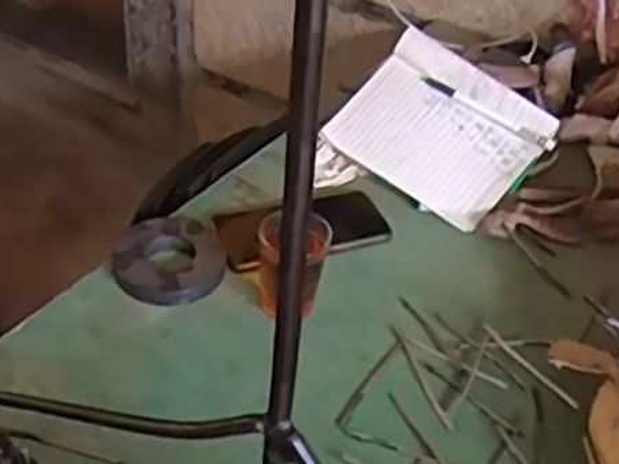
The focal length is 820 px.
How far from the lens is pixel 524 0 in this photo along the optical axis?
1117mm

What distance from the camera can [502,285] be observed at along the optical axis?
75.4cm

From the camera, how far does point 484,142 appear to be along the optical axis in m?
0.869

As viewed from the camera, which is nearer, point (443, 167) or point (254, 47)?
point (443, 167)

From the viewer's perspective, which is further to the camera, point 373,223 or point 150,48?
point 150,48

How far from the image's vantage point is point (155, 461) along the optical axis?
0.577 m

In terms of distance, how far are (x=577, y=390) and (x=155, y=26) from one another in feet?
3.783

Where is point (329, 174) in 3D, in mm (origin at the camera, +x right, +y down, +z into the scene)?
(22, -61, 860)

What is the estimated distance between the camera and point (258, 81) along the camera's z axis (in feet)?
4.918

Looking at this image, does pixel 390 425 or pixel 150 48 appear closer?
pixel 390 425

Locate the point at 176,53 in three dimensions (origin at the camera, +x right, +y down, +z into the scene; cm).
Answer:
(-25.3, -34.1, 158.4)

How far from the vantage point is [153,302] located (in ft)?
2.299

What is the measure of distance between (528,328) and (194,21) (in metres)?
0.995

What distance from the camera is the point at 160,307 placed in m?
0.698

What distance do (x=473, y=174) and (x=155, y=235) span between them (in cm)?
33.4

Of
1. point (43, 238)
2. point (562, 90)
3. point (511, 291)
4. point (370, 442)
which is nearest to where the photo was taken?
point (370, 442)

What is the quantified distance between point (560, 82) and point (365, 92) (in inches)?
10.48

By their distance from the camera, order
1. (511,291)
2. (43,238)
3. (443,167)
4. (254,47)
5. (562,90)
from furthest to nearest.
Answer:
(43,238), (254,47), (562,90), (443,167), (511,291)

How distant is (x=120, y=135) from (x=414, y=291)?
1135 millimetres

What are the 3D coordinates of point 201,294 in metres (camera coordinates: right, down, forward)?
(-0.092, 0.053, 0.711)

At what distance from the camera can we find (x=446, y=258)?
77.2cm

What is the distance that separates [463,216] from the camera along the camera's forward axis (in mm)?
826

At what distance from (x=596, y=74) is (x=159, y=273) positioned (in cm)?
62.1
